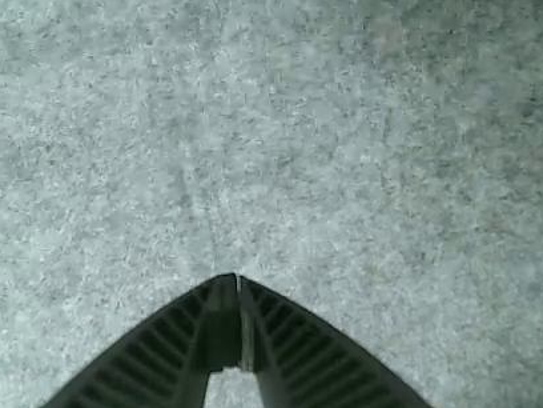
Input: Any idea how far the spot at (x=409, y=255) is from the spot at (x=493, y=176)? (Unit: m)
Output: 0.043 m.
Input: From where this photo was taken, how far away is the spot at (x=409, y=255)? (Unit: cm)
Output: 23.6 cm.
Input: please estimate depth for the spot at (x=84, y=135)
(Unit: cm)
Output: 23.6 cm.
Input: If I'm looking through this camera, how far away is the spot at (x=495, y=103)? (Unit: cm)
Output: 22.0 cm.
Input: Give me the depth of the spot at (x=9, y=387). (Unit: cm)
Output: 26.7 cm.
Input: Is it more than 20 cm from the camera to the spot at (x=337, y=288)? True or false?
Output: True.
